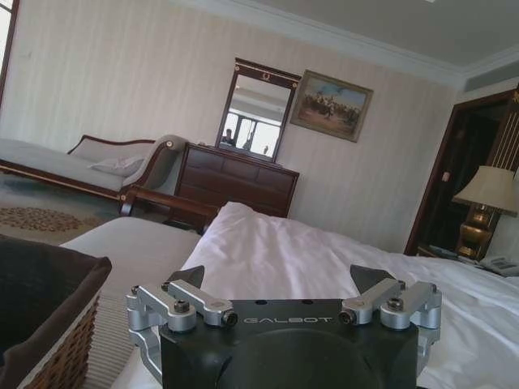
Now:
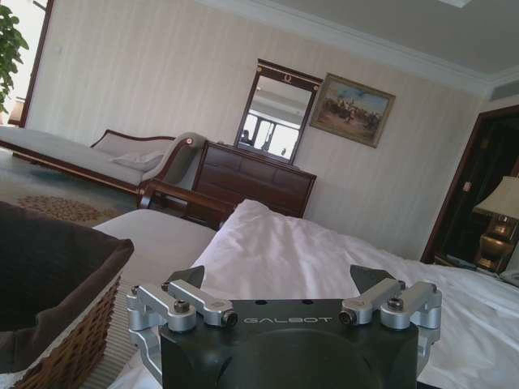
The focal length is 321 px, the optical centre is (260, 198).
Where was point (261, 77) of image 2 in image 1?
[239, 76]
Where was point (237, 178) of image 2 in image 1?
[220, 179]
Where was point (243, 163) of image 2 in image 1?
[225, 163]
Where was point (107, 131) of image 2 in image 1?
[84, 137]
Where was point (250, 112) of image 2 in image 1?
[231, 111]
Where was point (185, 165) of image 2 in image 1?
[166, 168]
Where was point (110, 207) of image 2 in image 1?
[91, 214]
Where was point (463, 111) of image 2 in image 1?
[439, 103]
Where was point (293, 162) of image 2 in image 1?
[276, 160]
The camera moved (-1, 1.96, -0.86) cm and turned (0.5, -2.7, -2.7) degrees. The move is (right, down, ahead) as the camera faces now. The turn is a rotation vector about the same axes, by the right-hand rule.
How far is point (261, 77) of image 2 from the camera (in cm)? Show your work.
Match in image 1: (239, 76)
Lens distortion: small
With the camera's turn undone = (239, 76) rotated by (-0.5, 2.7, 2.7) degrees = (260, 79)
Disparity in y = 79 − 77 = 2 px, too small to triangulate
Depth by eye ≈ 344.5 cm
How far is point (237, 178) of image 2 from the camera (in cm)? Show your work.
Match in image 1: (220, 179)
Lens distortion: small
With the camera's turn undone = (220, 179) rotated by (-0.5, 2.7, 2.7) degrees = (236, 180)
Disparity in y = 180 − 178 = 2 px, too small to triangulate
Depth by eye ≈ 312.9 cm
